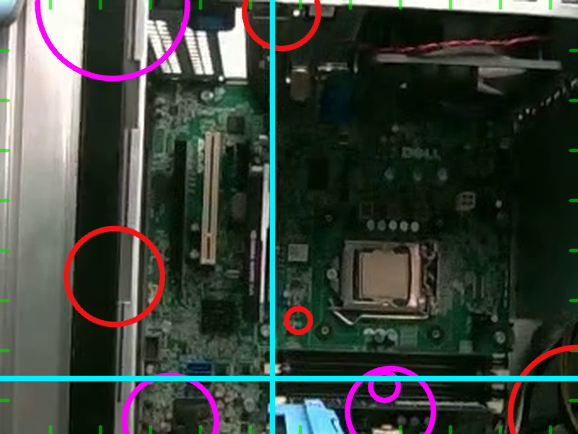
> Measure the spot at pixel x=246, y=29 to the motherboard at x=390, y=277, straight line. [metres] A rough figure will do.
about 0.18m
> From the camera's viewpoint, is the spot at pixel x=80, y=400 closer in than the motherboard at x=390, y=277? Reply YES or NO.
YES
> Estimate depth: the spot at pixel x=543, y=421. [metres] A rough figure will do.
about 0.45m
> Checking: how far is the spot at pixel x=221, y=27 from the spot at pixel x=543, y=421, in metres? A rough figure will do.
about 0.33m
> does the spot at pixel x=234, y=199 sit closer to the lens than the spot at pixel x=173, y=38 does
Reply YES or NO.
NO
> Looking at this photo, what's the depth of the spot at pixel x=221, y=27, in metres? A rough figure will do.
about 0.33m
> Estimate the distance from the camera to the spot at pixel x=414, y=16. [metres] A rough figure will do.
about 0.31m
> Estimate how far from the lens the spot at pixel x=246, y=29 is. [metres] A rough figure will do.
about 0.37m
